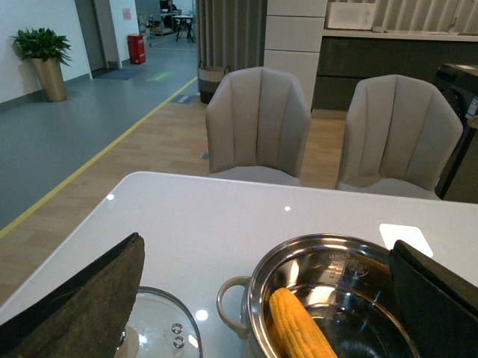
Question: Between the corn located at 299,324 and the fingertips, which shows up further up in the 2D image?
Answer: The fingertips

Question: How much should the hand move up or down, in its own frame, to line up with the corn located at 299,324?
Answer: 233 mm down

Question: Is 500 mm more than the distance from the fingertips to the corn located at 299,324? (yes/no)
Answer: Yes

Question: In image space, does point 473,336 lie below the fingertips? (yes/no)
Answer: Yes

